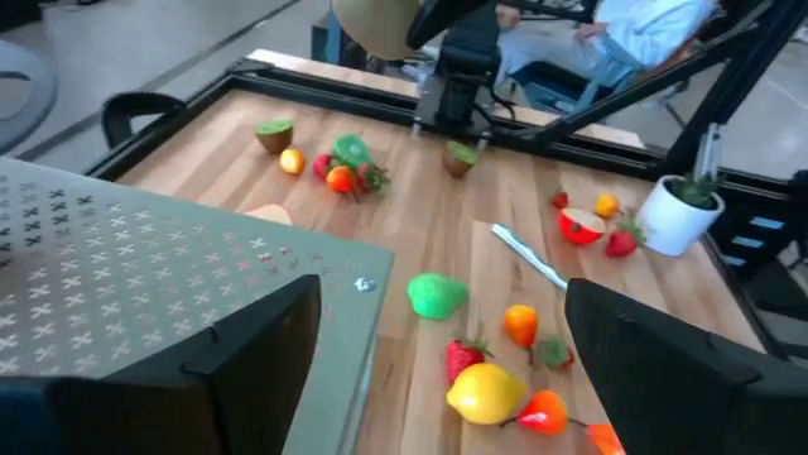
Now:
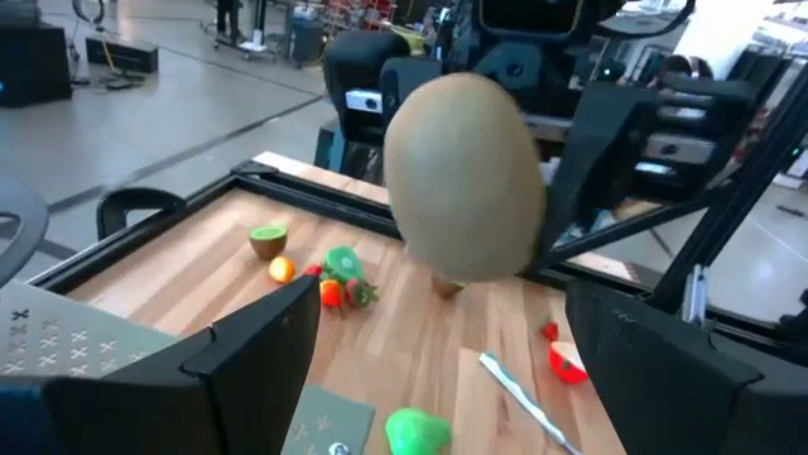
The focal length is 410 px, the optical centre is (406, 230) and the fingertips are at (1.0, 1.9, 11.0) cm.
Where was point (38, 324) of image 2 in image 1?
[75, 201]
